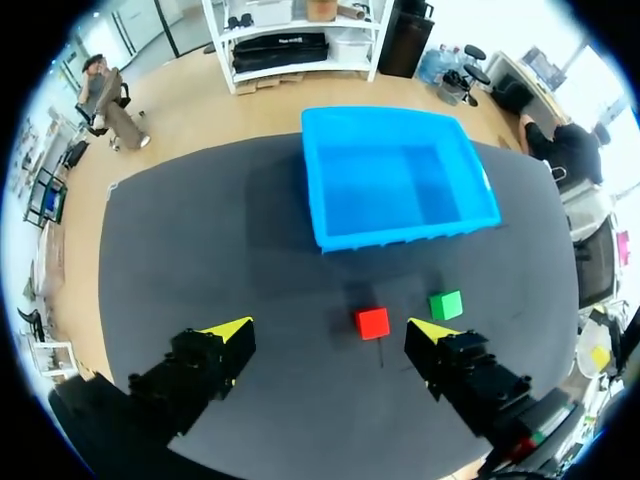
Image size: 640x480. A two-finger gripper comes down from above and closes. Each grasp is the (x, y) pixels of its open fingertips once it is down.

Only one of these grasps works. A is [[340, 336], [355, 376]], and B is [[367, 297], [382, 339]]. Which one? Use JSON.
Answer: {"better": "B", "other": "misses"}

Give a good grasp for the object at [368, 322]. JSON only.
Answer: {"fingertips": [[346, 325], [390, 317]]}

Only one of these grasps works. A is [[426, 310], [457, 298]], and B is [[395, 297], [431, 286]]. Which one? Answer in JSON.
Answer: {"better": "A", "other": "slips"}

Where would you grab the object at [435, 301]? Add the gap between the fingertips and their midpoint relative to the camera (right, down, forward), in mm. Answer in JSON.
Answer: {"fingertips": [[430, 287], [454, 318]], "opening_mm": 59, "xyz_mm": [145, 75, 233]}

